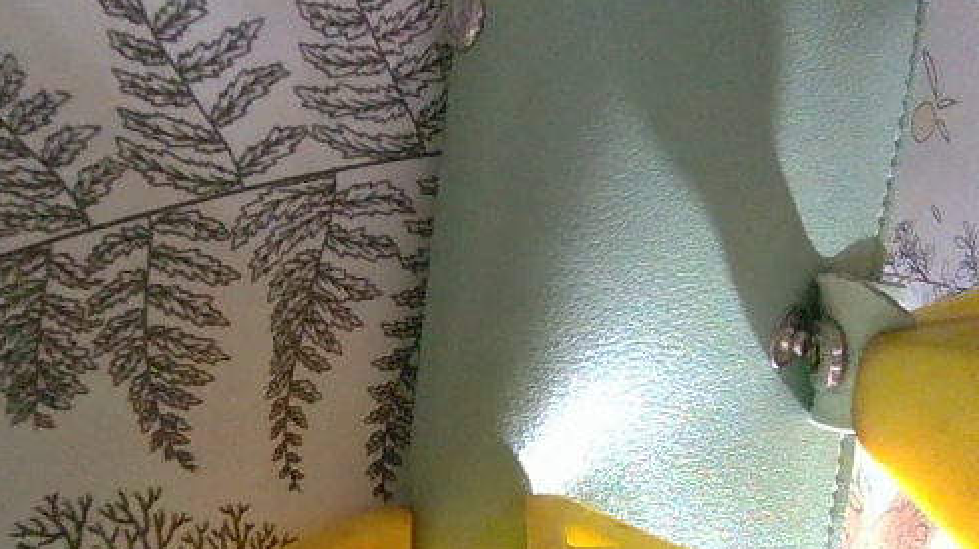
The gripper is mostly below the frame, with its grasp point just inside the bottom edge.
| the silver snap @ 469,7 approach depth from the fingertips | 0.7in |
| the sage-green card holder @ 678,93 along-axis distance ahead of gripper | 0.7in |
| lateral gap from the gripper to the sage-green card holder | 0.9in to the right |
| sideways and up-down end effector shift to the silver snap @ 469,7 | 0.0in to the left, 2.3in up |
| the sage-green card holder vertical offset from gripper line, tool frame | 1.9in up |
